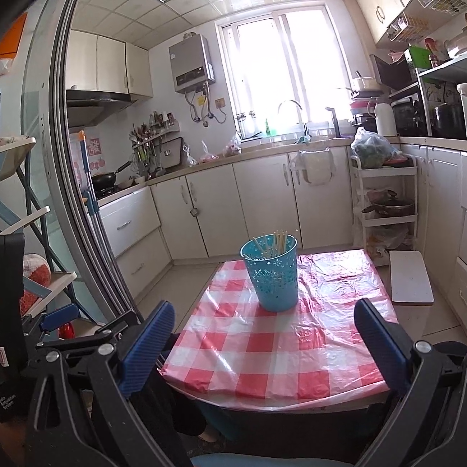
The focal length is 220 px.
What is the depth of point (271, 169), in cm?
135.8
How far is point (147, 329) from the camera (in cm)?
8.5
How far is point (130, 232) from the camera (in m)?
1.31
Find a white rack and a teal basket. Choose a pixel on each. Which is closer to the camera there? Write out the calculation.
White rack: at (359, 177), depth ≈ 107.1 cm
Teal basket: at (273, 278), depth ≈ 47.1 cm
Comparison: 47.1 < 107.1
Closer: teal basket
